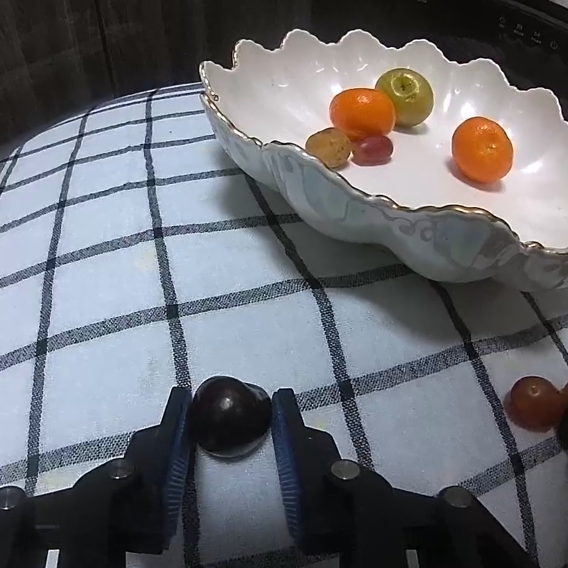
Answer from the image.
Before I do anything, I need to know how wide the dark plum-like fruit seen at x=230, y=423 is. [cm] Format: JSON Answer: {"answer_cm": 2.6}
So how far is the checked cloth seen at x=114, y=285 from the green fruit seen at x=404, y=97, in cm? Format: JSON Answer: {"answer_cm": 24.0}
How far do you reckon the dark plum-like fruit seen at x=230, y=423 is from the red tomato-like fruit seen at x=536, y=401, in cm? Format: JSON Answer: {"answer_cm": 11.9}
Where along the depth axis is the checked cloth, counting from the camera, in cm? Format: JSON Answer: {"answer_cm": 17.3}
